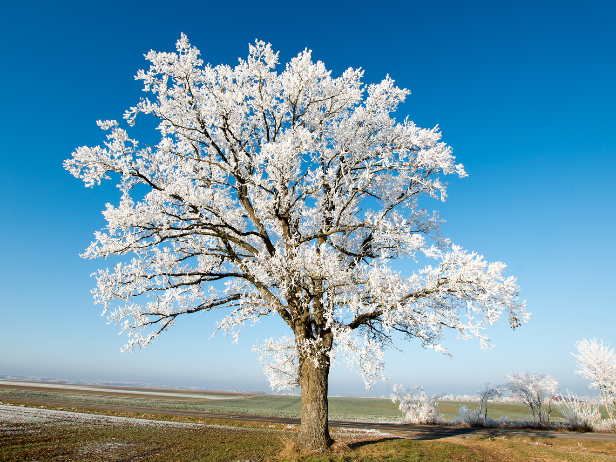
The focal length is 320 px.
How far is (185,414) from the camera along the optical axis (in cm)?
3083

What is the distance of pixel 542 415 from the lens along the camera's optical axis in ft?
95.4

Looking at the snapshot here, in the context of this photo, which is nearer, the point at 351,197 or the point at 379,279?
the point at 379,279

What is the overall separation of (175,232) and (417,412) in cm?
3308

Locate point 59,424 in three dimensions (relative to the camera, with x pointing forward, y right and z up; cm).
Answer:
(1451, -1154, -897)

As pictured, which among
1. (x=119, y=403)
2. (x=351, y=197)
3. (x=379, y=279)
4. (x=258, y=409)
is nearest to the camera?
(x=379, y=279)

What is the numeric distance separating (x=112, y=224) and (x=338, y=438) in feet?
35.9

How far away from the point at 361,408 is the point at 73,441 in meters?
71.3

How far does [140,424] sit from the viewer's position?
1710 centimetres

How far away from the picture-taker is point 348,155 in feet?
35.3

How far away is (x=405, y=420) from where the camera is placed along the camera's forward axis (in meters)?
33.8

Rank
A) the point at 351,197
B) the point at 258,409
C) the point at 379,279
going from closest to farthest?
the point at 379,279, the point at 351,197, the point at 258,409

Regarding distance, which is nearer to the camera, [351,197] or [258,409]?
[351,197]

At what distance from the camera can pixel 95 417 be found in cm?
2023

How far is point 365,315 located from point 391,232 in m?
2.66

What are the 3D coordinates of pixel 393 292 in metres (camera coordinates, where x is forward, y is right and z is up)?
(7.91, 2.14, -1.53)

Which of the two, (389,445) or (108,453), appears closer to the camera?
(108,453)

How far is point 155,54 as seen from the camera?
9.05 metres

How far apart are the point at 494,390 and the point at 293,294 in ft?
103

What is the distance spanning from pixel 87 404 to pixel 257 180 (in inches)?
1539

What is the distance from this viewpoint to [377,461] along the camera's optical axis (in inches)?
326

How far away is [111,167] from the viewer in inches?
348

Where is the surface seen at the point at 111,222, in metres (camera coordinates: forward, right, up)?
(8.79, -5.51, 0.24)
